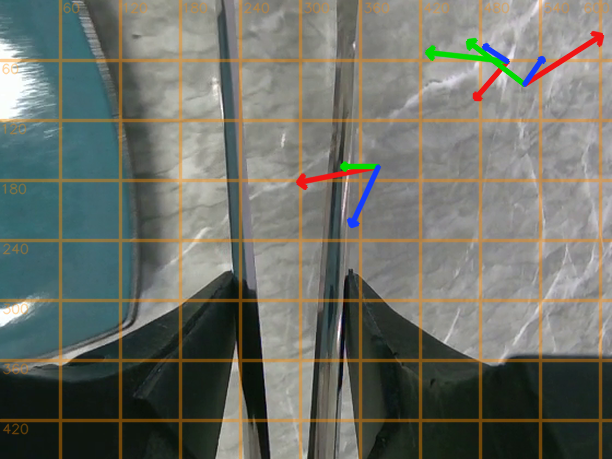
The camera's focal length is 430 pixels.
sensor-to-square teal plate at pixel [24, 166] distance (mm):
169
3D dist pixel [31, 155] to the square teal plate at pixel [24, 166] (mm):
5
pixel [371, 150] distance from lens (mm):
215
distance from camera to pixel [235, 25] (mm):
189
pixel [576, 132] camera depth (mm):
239
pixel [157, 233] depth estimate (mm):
202
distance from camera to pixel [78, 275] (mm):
180
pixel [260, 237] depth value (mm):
214
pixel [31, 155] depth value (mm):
168
